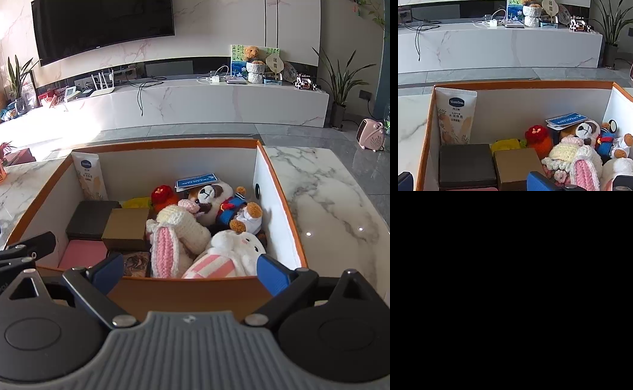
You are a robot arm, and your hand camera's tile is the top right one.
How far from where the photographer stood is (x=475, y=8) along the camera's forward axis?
178.0cm

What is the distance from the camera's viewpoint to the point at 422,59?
5.136ft

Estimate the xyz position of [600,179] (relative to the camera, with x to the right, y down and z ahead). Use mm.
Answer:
(112, 102, 270)

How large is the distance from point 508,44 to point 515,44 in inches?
2.11

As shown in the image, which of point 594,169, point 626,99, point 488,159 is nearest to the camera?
point 594,169

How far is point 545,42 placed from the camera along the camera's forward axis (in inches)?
68.66

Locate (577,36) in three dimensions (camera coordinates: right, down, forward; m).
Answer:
(0.504, -0.470, 1.778)

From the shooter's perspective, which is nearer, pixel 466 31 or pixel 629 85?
pixel 466 31

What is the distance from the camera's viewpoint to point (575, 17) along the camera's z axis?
1868 mm

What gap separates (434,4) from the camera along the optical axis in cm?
166.9

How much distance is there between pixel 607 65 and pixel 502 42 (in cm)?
98.8

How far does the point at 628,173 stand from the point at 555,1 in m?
1.785

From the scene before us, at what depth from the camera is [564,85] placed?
1.155 feet

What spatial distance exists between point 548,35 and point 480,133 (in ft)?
4.888

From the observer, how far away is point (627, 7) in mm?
1956

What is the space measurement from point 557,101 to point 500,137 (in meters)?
0.108

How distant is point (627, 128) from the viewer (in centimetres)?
33.9

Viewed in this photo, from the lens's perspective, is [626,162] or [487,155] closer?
[626,162]

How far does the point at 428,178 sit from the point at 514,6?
5.802 ft

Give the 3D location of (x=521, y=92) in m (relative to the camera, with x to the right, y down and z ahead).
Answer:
(0.009, -0.004, 0.340)

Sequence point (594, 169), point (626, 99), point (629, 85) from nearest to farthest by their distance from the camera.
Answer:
point (594, 169)
point (626, 99)
point (629, 85)

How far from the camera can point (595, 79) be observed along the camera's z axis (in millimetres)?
1738

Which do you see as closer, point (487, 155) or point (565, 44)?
point (487, 155)
